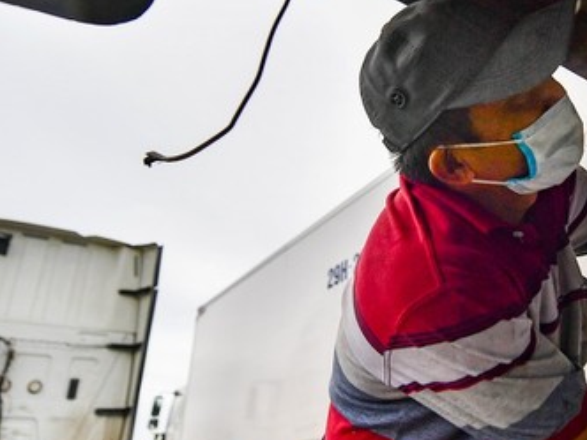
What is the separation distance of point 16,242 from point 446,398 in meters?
6.76

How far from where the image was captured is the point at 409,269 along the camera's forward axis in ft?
4.12

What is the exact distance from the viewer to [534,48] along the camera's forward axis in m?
1.18

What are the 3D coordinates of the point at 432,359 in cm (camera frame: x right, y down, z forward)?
(26, 25, 117)

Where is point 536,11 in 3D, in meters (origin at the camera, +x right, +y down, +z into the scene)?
(0.49, -0.42, 1.21)

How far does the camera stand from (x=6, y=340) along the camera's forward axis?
22.6ft

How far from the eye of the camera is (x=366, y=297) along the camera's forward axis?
1.33 meters

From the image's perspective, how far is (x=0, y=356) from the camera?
686 cm

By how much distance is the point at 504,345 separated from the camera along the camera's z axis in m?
1.15

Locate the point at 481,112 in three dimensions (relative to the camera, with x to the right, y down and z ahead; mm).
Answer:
(418, -237, 1345)

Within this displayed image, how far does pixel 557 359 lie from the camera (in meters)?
1.16

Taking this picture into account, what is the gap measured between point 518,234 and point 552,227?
0.56 ft

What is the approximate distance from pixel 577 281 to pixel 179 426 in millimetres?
12536

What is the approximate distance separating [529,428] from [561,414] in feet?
0.22

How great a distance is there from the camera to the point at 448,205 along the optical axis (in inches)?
53.1

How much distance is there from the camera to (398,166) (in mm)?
1523

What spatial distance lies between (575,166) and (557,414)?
58 cm

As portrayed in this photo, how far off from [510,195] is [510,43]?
1.34 ft
